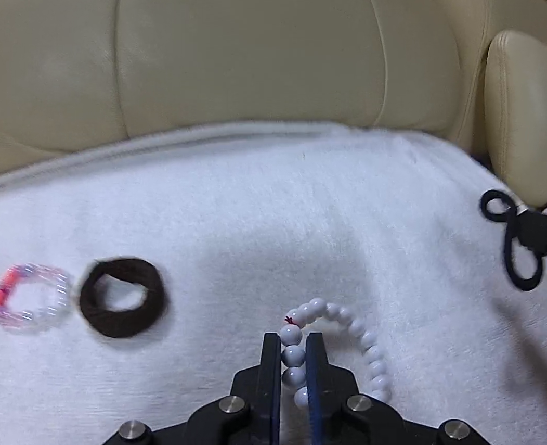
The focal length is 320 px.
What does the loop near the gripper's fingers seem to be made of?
It seems to be made of round white beads strung together.
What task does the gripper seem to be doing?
It seems to be picking up a white beaded bracelet.
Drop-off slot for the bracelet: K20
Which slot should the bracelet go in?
The bracelet should go in slot K20.
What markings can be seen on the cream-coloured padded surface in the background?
It has vertical seam lines running down it.
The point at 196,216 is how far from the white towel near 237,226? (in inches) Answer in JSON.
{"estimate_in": 1.1}
